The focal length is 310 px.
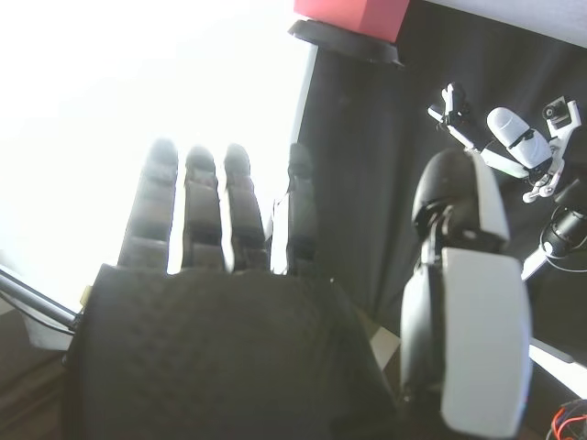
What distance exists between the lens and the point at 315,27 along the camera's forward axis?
36.1 centimetres

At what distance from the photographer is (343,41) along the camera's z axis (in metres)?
0.357
